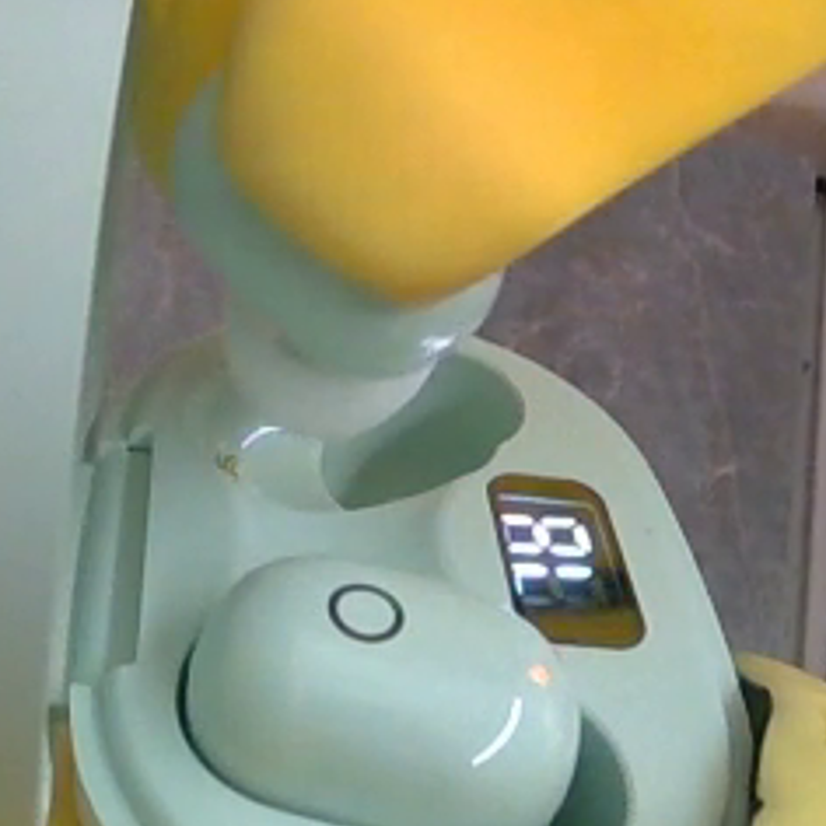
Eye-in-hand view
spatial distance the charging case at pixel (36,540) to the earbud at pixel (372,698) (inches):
0.8
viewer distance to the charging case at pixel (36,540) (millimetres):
60
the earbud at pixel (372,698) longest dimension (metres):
0.020
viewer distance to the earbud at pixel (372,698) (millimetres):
68
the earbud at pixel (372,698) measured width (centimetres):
1.4
